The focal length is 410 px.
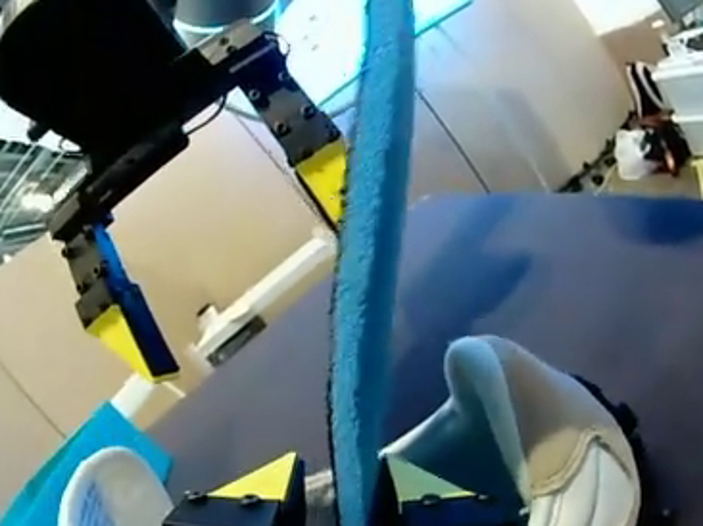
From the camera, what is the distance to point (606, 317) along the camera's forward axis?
23.4 centimetres

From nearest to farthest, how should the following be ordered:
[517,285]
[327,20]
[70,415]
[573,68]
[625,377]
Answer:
[625,377] < [517,285] < [327,20] < [70,415] < [573,68]

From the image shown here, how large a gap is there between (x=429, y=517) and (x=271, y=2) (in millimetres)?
372

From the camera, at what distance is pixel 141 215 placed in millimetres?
2075

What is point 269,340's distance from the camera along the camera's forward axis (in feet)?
2.44

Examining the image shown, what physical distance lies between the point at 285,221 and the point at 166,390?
115.6 cm

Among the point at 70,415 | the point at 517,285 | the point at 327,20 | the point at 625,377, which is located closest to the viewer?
the point at 625,377

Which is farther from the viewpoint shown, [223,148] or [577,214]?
[223,148]

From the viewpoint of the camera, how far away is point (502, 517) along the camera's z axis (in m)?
0.07

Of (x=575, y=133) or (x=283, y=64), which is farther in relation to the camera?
(x=575, y=133)

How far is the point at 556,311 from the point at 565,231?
124mm

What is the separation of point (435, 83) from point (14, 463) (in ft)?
9.82

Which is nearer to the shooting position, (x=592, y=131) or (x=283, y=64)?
(x=283, y=64)

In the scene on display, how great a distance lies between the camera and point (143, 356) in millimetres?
136

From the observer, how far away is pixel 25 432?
1559 mm

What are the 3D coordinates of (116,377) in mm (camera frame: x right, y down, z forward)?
(-1422, 662, 2086)

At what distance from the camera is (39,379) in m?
1.75

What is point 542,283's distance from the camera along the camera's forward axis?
32.0cm

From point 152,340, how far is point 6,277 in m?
2.58

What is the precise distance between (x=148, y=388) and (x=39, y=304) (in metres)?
0.89

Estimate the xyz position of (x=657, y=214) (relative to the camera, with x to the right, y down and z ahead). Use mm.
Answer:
(261, -49, 274)

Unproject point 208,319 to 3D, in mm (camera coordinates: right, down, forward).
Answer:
(-631, 243, 1702)

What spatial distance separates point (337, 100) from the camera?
1.71 m
